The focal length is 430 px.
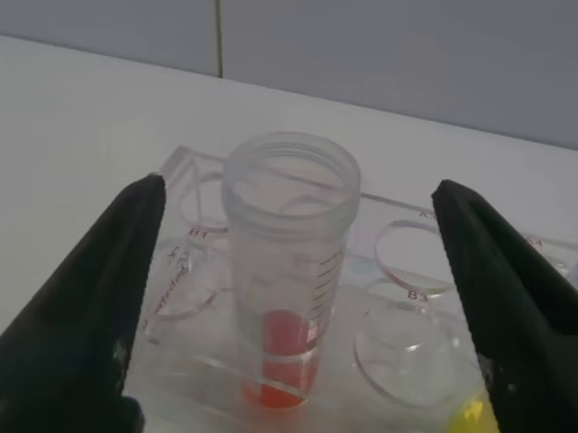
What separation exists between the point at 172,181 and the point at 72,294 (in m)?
0.200

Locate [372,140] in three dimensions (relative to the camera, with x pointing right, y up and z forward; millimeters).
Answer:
(59, 54, 311)

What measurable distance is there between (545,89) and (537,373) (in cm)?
27.4

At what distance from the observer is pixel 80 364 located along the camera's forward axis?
6.8cm

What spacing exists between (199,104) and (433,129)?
177 millimetres

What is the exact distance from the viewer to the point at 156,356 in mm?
184

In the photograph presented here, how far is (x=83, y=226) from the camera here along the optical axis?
0.239m

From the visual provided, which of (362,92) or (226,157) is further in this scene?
(362,92)

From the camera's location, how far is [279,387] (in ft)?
0.563

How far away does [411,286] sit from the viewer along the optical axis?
221 millimetres

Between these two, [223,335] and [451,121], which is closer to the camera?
[223,335]

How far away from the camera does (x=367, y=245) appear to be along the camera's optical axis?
242 millimetres

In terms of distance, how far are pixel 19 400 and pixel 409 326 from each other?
0.560ft

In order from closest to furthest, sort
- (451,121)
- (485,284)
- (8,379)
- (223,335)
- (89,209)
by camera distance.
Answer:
(8,379) → (485,284) → (223,335) → (89,209) → (451,121)

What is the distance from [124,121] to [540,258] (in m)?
0.292

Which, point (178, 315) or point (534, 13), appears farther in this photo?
point (534, 13)

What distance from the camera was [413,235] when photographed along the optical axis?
249 millimetres

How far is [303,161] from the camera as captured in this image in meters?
0.288

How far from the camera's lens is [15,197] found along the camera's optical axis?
252 millimetres

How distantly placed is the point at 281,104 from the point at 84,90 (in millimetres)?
160

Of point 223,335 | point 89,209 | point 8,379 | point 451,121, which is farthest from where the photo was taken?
point 451,121

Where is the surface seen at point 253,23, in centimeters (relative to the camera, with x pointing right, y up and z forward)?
(-2.7, 14.3, 31.6)

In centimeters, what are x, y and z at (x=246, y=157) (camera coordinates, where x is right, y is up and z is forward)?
(-2.8, 3.9, 28.0)
